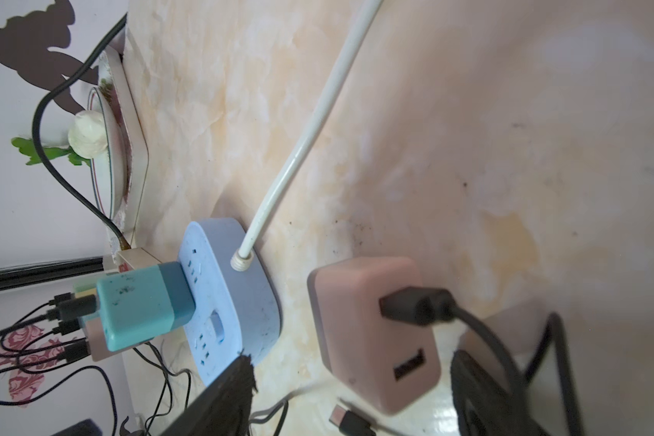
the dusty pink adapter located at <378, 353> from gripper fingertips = 25 millimetres.
